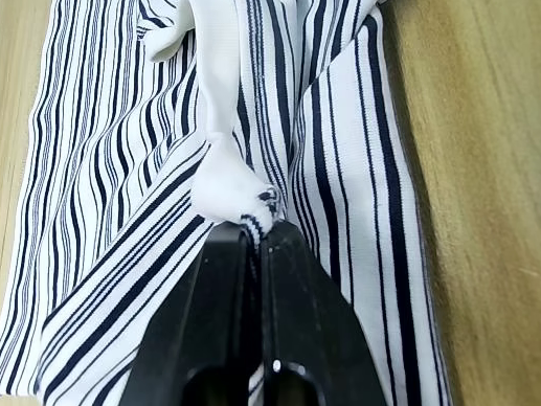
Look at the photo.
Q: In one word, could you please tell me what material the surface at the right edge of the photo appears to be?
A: Wood
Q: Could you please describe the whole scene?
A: A piece of white fabric with dark stripes lies loosely spread and wrinkled on a light brown, wood-like surface. A black two-fingered gripper reaches in from the bottom of the view, and its tips meet at a bunched white part of the cloth.
Q: Which one's nearer, the surface at (35, 255) or the spot at (242, 192)?
A: When the surface at (35, 255) and the spot at (242, 192) are compared by distance to the camera, the closer is the spot at (242, 192).
Q: Distance of the surface at (218, 98) from the lens?
A: From the lens, the surface at (218, 98) is about 118 mm away.
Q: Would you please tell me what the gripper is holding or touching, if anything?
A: A bunched part of striped cloth
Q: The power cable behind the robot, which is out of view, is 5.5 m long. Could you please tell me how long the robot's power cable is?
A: The power cable is 5.5 m long.
